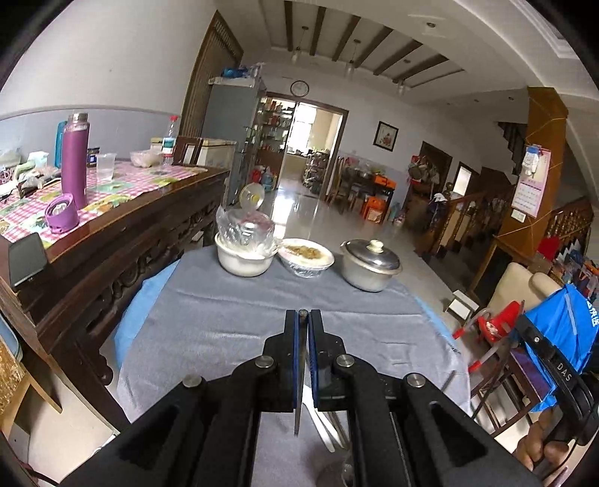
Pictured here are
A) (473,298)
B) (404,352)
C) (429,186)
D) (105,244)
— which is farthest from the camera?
(429,186)

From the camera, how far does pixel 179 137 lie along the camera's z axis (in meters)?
1.224

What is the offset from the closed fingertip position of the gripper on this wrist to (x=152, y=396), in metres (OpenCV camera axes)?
(-0.230, 0.185, 0.126)

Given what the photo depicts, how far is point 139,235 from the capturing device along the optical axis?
413 mm

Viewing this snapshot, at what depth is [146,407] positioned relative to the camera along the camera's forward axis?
23.6 centimetres

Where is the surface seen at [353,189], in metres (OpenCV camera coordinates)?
(1.105, -1.352, 4.404)

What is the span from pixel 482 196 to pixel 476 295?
1.818 meters

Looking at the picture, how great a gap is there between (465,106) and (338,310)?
193.09 inches

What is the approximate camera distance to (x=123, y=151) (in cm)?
124.3

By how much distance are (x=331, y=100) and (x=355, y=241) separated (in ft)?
14.650

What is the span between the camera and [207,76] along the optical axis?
2.059m

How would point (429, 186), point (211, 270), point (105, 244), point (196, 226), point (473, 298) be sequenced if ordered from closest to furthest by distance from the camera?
point (105, 244) → point (211, 270) → point (196, 226) → point (473, 298) → point (429, 186)

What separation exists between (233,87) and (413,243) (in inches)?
149.19

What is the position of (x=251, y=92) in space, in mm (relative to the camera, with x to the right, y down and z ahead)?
(-611, -2087, 2332)

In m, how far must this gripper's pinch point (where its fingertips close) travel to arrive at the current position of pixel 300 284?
0.530

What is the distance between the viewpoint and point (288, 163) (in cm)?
489.1

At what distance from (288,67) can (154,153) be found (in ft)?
14.429

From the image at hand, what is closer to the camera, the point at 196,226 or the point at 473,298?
the point at 196,226

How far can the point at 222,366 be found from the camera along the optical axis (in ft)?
1.179

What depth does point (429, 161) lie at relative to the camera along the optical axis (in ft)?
14.457

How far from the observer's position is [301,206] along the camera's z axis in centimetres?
392.4

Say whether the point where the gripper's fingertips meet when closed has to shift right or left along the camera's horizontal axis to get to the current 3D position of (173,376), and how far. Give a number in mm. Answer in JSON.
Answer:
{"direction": "left", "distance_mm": 212}

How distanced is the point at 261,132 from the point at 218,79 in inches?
80.60

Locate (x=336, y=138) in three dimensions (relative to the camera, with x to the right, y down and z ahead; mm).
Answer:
(769, -2476, 4296)

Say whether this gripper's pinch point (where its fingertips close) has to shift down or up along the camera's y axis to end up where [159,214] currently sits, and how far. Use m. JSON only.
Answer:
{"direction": "up", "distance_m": 0.139}

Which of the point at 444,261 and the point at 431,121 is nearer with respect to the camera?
the point at 444,261

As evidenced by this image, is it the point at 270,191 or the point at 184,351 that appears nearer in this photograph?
the point at 184,351
